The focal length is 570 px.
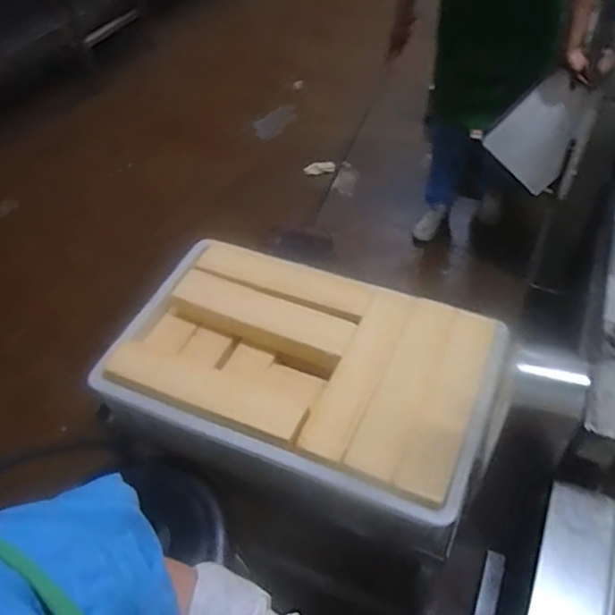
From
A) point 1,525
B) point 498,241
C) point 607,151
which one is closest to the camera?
point 1,525

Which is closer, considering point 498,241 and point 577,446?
point 577,446

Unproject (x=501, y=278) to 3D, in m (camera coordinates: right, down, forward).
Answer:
(0.698, -0.104, 2.060)

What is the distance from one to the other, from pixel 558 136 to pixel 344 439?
1.329 m

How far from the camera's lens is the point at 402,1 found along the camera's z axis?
5.804ft

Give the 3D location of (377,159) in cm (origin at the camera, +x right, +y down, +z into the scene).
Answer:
(27.7, -58.5, 226.7)

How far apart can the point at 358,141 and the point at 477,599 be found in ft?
5.523

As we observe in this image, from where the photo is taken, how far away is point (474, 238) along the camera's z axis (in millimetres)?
2153

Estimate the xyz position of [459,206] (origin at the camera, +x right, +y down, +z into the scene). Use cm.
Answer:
(57.9, -38.2, 217.8)

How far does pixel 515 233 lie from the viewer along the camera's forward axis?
2057mm

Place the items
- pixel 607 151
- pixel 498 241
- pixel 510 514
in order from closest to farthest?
pixel 607 151
pixel 510 514
pixel 498 241

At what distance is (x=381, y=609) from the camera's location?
138.3 centimetres

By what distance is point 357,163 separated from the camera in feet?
7.541

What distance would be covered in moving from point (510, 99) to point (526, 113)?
0.104 meters

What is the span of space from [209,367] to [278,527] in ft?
1.904

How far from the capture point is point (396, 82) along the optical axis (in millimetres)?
2038

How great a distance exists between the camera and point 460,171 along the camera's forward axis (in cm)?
214.9

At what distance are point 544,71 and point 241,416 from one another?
141.0 centimetres

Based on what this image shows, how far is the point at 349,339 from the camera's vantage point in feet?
3.266

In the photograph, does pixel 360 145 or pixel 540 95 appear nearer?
pixel 540 95

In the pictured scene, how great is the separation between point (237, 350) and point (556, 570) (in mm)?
621

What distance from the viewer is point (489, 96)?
189.4cm
